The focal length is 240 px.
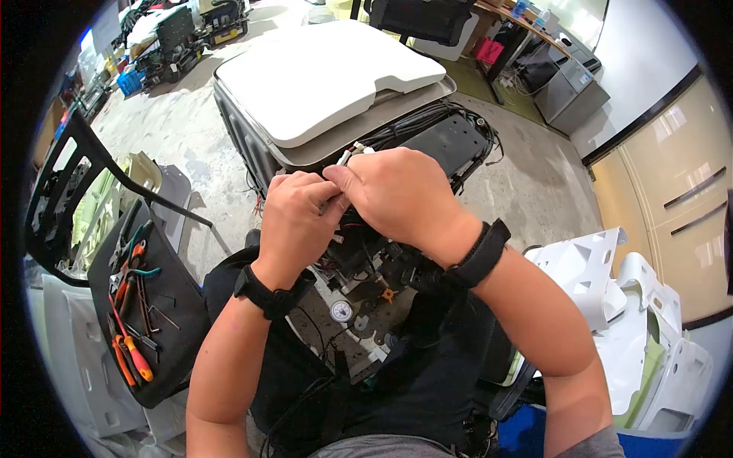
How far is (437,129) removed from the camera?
342 mm

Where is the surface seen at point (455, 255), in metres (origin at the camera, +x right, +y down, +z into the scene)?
(0.056, 0.011, 0.180)

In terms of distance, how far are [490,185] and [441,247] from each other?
3.690ft

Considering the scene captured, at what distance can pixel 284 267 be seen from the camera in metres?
0.201

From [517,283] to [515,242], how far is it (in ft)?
3.481

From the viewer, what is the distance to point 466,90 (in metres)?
1.376

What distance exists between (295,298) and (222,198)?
0.526m

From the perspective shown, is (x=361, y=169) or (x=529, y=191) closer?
(x=361, y=169)

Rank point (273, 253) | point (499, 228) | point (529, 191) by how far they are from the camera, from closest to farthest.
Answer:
point (499, 228) < point (273, 253) < point (529, 191)

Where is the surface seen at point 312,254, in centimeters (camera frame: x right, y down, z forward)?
(-6.8, 1.3, 22.1)

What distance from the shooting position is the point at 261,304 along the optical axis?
0.739 meters

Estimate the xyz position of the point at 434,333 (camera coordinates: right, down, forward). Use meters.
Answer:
(0.160, 0.289, 0.689)

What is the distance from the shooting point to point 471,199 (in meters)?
1.066

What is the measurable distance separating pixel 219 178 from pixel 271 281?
0.932 metres

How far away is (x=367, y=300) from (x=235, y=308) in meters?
0.612

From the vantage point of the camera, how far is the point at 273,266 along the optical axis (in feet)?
0.652

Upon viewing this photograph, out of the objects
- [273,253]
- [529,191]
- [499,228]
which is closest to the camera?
[499,228]

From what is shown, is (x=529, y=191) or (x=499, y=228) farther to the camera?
(x=529, y=191)

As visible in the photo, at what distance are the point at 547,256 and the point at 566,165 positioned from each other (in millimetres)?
1328

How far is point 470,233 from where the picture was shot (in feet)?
0.588

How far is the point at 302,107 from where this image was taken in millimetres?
262

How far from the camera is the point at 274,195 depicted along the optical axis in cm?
20.3
